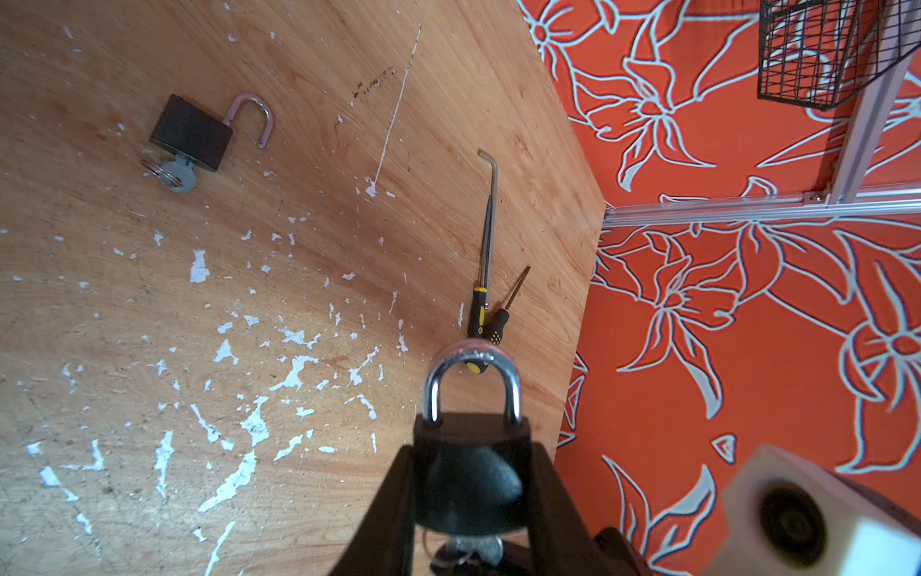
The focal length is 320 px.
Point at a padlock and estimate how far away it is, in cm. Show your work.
Location: (471, 450)
Edge pixels: (472, 339), (472, 535)
Apparent size = 535 − 339 = 196 px
True size ≈ 4.8 cm
Depth = focal length × true size ÷ apparent size = 320 × 4.8 ÷ 196 = 7.8 cm
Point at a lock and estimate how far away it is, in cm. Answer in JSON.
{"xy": [190, 133], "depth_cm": 19.2}
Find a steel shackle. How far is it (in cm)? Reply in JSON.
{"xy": [475, 349], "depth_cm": 8.3}
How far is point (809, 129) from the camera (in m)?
0.508
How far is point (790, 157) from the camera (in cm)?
55.9
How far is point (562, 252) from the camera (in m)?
0.610
